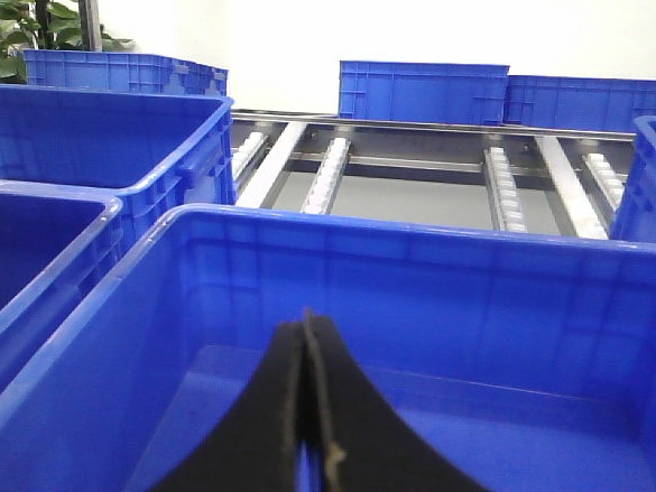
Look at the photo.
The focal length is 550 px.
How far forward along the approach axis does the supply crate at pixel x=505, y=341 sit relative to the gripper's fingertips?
about 0.320 meters
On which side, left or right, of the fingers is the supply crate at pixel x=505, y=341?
right
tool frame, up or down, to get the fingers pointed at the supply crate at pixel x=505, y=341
down
